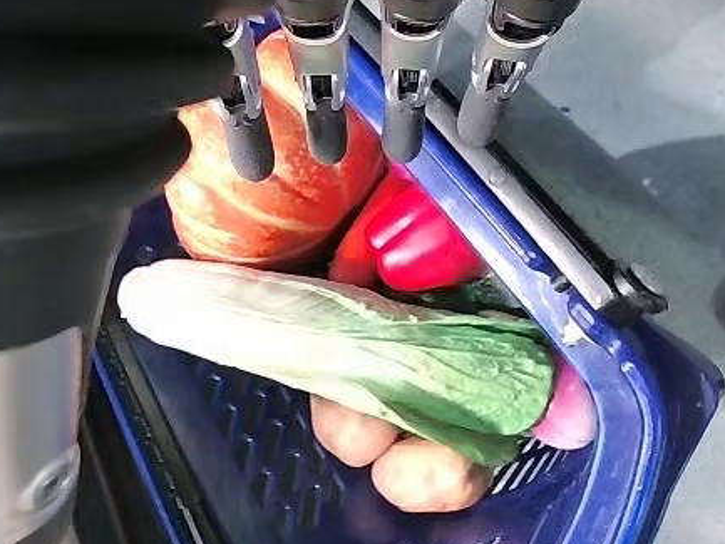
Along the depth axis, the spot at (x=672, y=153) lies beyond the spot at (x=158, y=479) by 16.6 cm.
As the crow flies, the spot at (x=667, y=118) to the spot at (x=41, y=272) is 60.9 cm.
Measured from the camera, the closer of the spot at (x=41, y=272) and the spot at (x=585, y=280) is the spot at (x=41, y=272).
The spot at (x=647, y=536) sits 22.2 cm from the camera.
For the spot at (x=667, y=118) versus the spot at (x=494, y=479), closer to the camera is the spot at (x=494, y=479).
